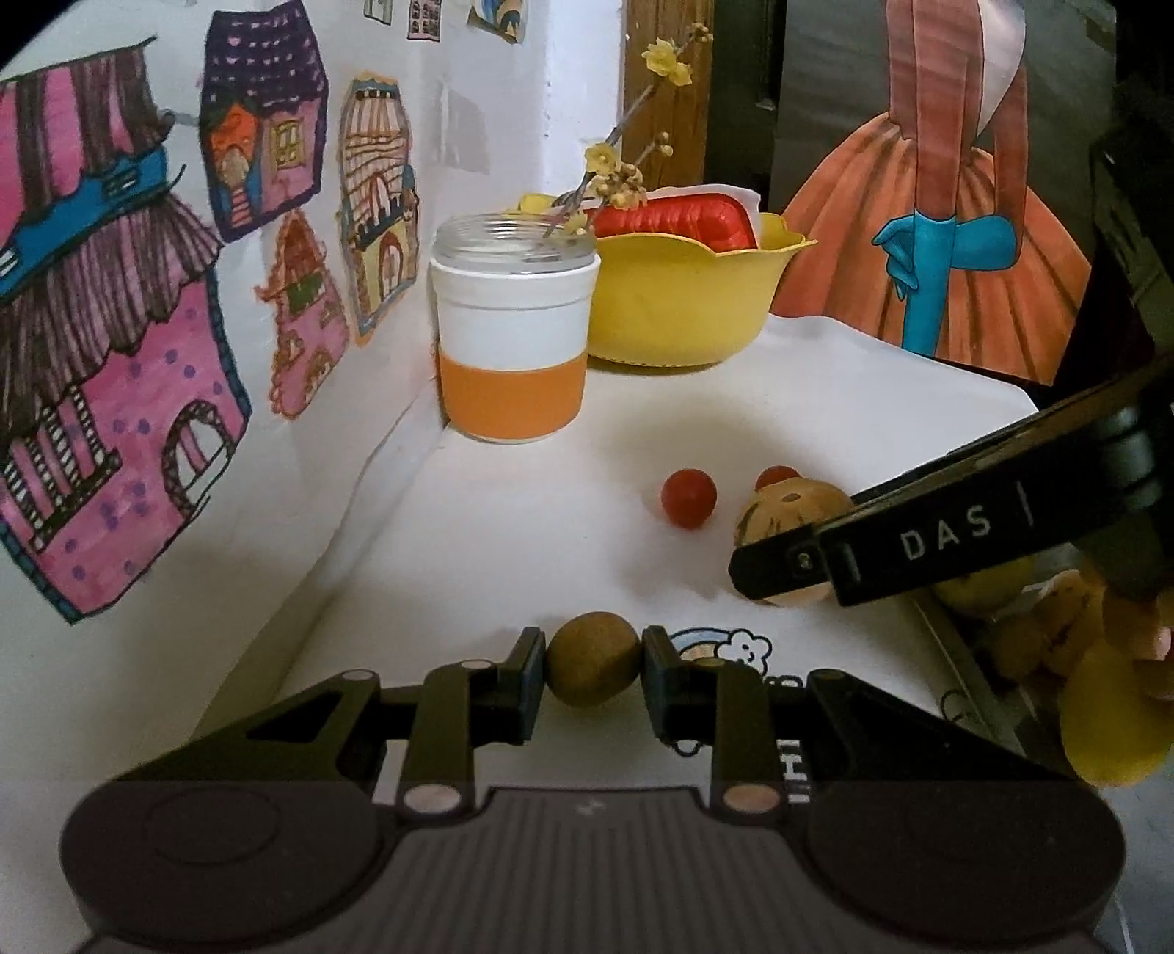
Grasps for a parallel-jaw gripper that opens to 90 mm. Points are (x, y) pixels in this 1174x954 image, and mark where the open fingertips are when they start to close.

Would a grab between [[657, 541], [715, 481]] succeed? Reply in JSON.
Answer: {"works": true}

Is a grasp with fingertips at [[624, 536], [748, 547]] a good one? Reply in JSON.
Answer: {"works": false, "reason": "misses"}

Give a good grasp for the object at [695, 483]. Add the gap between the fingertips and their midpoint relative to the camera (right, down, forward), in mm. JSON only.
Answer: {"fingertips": [[627, 502], [743, 513]], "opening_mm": 52, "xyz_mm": [42, -1, 238]}

